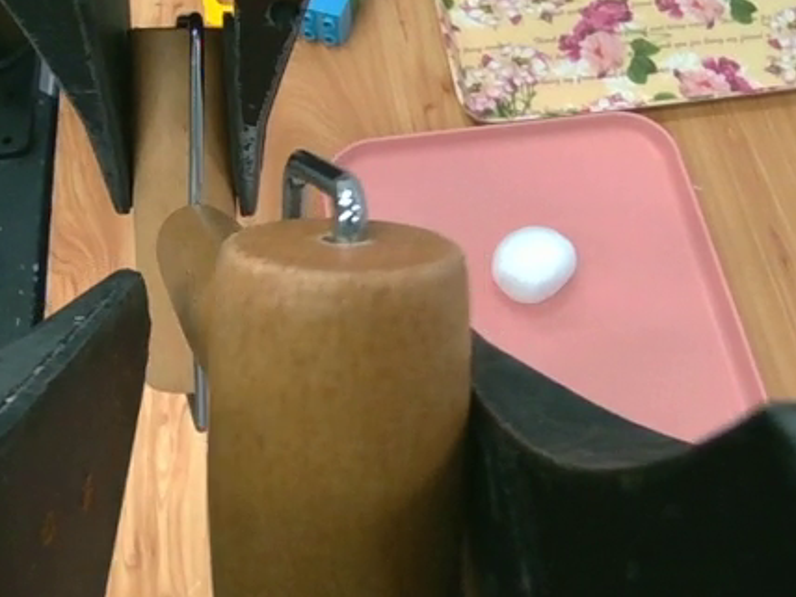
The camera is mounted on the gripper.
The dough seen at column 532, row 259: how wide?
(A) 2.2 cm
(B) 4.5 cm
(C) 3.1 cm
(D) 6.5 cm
B

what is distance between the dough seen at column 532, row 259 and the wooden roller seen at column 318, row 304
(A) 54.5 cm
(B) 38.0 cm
B

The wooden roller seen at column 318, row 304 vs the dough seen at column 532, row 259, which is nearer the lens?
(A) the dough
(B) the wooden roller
B

